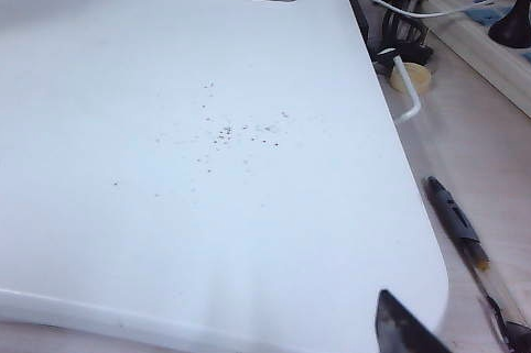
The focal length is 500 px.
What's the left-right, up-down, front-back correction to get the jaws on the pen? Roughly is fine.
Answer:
144 mm to the right, 138 mm down and 85 mm forward, relative to the hand.
